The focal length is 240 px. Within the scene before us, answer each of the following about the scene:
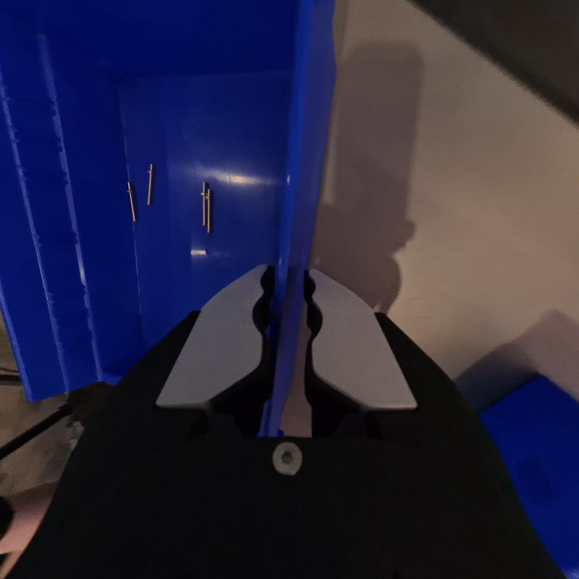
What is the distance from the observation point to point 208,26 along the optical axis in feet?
0.455

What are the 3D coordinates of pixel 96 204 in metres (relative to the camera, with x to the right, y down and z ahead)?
(-0.167, -0.073, 0.210)

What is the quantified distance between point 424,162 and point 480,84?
45mm

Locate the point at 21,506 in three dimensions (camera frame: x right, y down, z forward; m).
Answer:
(-0.325, 0.263, 0.295)

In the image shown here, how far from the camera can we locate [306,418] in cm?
24.5

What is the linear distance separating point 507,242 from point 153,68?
0.279m

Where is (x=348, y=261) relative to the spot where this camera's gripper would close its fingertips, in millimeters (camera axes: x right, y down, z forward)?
(47, -11, 47)

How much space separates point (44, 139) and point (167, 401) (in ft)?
0.742

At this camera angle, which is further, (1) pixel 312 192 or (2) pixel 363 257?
(2) pixel 363 257

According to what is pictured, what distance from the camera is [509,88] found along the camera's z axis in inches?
5.31

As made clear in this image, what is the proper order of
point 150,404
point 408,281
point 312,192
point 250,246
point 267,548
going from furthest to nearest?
point 250,246
point 408,281
point 312,192
point 150,404
point 267,548

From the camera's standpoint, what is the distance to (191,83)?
186 millimetres

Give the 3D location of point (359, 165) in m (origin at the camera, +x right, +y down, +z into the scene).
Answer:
(0.049, -0.087, 0.169)

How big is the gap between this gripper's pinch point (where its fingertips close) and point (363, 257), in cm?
7.3

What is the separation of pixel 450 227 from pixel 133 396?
0.191 metres

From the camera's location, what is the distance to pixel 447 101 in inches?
5.71

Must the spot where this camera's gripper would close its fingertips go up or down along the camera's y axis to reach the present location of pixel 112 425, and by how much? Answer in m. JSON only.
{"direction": "down", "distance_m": 0.042}

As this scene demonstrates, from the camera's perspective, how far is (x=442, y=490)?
45mm

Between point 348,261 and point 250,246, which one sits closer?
point 348,261

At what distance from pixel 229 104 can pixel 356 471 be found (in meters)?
0.229

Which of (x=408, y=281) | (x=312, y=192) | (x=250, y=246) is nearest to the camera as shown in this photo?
(x=312, y=192)

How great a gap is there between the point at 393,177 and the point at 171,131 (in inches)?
7.15

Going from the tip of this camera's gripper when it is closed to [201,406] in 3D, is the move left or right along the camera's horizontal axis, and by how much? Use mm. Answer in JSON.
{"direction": "left", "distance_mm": 22}

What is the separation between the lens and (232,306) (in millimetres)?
95

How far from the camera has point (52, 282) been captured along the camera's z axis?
195 millimetres

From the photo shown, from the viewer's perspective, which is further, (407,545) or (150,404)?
(150,404)

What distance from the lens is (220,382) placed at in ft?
0.220
